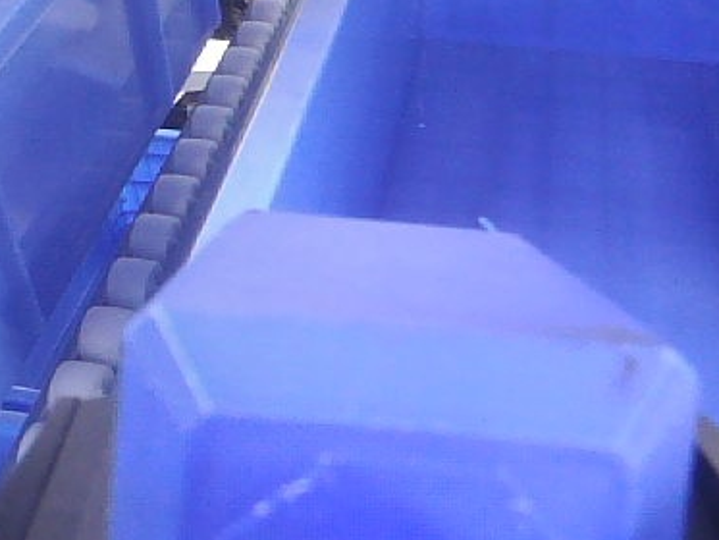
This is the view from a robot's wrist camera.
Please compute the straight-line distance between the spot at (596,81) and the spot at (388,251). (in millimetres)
565 millimetres
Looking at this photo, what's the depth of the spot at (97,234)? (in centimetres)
51.2 centimetres
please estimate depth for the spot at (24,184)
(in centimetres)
41.8 centimetres
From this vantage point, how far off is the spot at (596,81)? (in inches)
24.6 inches
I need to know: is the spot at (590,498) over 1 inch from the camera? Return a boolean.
True
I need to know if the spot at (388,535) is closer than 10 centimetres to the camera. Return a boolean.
True
